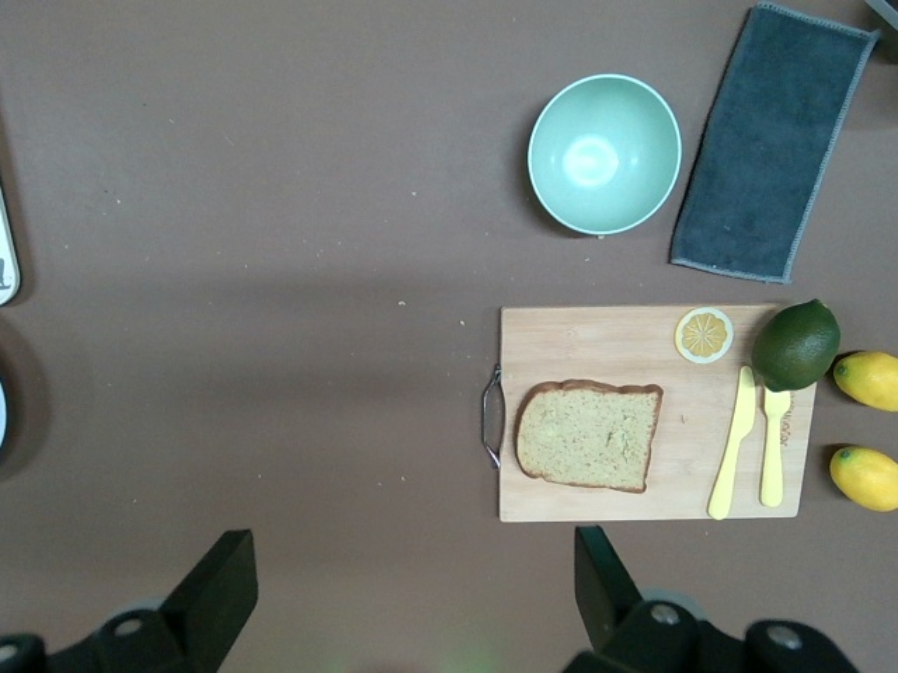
Prompt: What is the current distance between the fingertips and the cutting board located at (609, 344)?
Response: 422 millimeters

